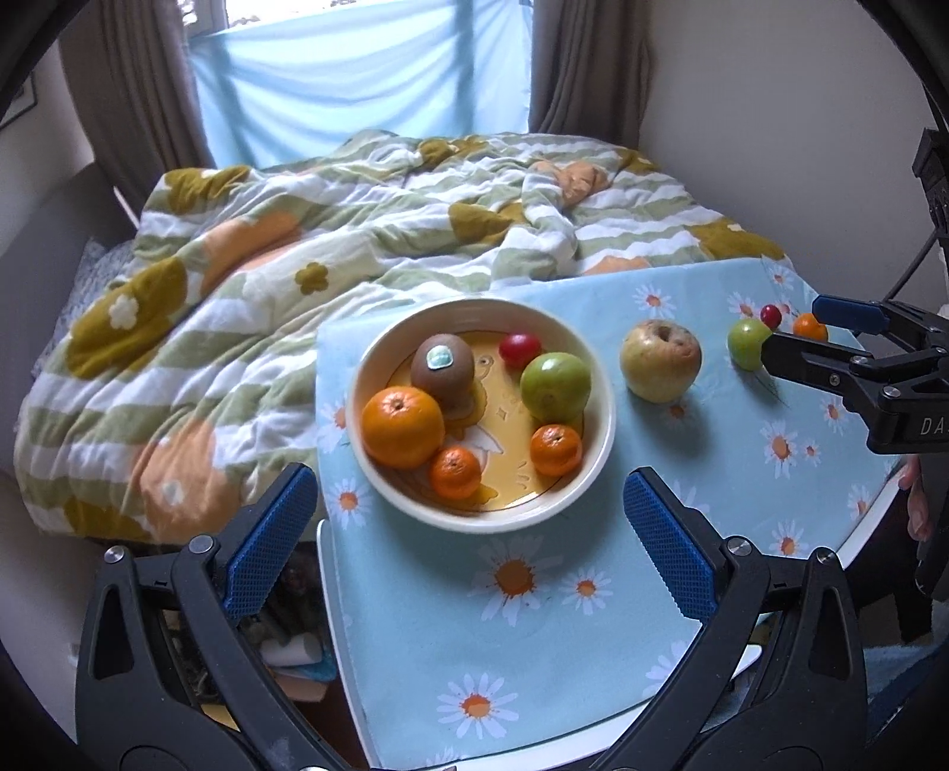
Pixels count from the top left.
Along the viewing direction, how far away is the orange at pixel [403, 424]?
A. 5 inches
B. 9 inches
C. 17 inches
B. 9 inches
Along the viewing direction, how far away is the small red fruit at pixel [519, 349]?
A. 21 inches
B. 12 inches
C. 7 inches
D. 4 inches
B. 12 inches
Along the viewing direction, how far away is the green apple at pixel [555, 381]?
A. 29 inches
B. 10 inches
C. 6 inches
D. 17 inches
B. 10 inches
Along the viewing direction, how far away is the white bowl at pixel [486, 319]?
A. 28 inches
B. 13 inches
C. 6 inches
B. 13 inches
need width of the orange at pixel [403, 424]
A. 2 inches
B. 1 inch
A. 2 inches
